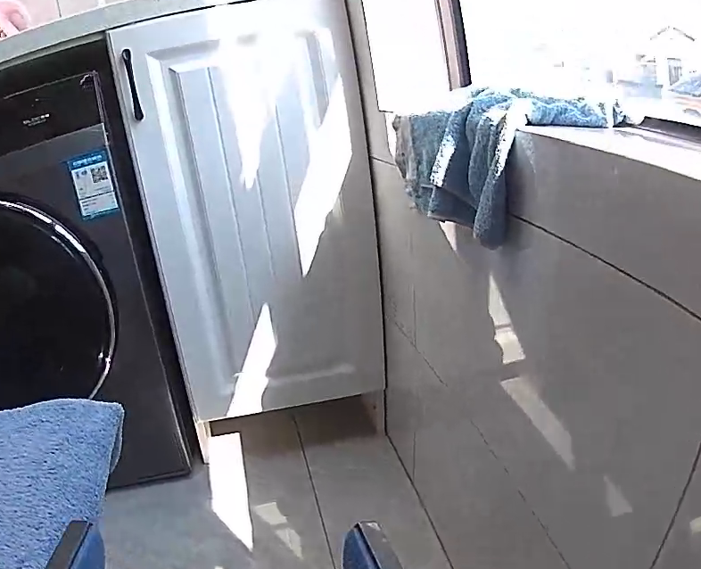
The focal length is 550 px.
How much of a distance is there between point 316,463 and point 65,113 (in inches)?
33.15

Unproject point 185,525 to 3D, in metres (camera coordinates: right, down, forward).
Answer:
(-0.307, 0.460, 0.943)

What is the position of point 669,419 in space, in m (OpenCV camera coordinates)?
(0.236, 0.081, 0.341)

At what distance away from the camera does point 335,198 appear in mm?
991

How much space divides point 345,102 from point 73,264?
54.8cm

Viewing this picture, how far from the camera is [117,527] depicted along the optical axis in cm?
93.0

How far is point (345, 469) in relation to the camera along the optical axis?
1.092 meters

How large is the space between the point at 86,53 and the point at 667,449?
95.5cm

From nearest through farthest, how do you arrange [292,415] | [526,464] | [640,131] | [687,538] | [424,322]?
1. [687,538]
2. [640,131]
3. [526,464]
4. [424,322]
5. [292,415]

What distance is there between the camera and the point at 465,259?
671mm

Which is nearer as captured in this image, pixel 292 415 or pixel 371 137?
pixel 371 137

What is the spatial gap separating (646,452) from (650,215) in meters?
0.173

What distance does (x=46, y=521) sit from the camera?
0.339m

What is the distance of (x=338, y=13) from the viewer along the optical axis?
34.70 inches

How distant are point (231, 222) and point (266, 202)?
0.232 ft

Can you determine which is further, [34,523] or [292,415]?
[292,415]

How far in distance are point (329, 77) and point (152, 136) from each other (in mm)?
318

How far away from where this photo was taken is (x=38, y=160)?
79.5 centimetres

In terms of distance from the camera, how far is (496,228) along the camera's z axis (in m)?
0.546

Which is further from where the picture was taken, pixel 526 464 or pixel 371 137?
pixel 371 137

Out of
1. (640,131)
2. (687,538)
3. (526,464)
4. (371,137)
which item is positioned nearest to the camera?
(687,538)

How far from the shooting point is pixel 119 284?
90.3 cm

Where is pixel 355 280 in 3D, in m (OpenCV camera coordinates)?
(0.010, -0.008, 1.054)
